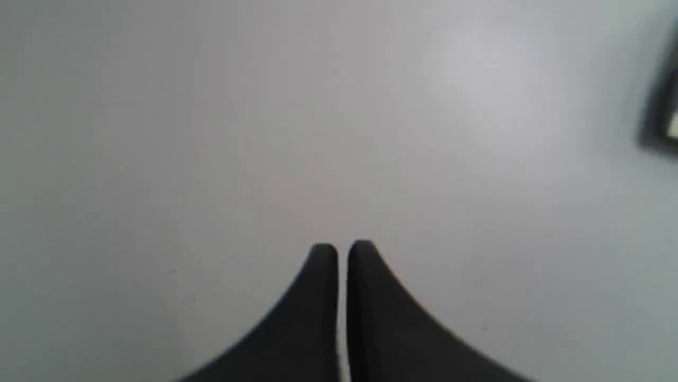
Input: In this picture, how far from the camera is the surface at (529, 163)? Measure in cm. A rough figure will do.
Output: 21
Input: The surface at (418, 129) — depth? Measure in cm. A rough figure will do.
Output: 22
Input: Report the depth value at the surface at (131, 115). Measure in cm. A rough figure will do.
Output: 21
Input: Would the surface at (77, 22) be more than 35 cm from the camera in this shot? Reply YES or NO.
Output: NO
Input: So how far away from us is the surface at (591, 152) in this picture? Measure in cm. A rough figure will do.
Output: 22
Input: The surface at (463, 244) — depth? Measure in cm. A rough figure will do.
Output: 21
